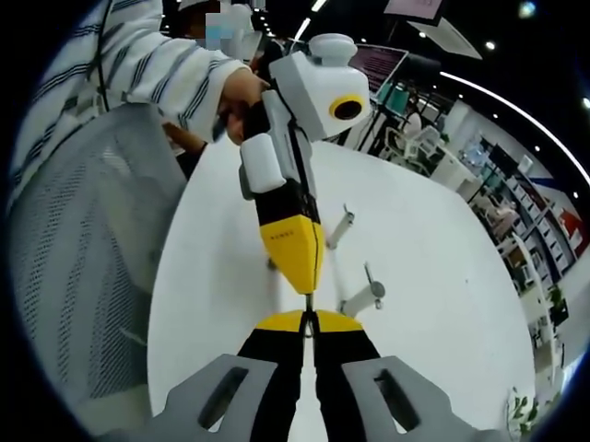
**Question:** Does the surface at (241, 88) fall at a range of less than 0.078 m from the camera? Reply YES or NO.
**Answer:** NO.

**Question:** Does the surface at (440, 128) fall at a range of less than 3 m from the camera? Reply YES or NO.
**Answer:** NO.

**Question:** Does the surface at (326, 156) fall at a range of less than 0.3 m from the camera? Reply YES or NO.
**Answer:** NO.

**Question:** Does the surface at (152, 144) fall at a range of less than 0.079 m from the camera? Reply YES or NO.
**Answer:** NO.

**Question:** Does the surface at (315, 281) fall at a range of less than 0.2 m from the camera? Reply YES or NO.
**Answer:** YES.

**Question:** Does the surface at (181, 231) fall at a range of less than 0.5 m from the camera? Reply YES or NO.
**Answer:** YES.

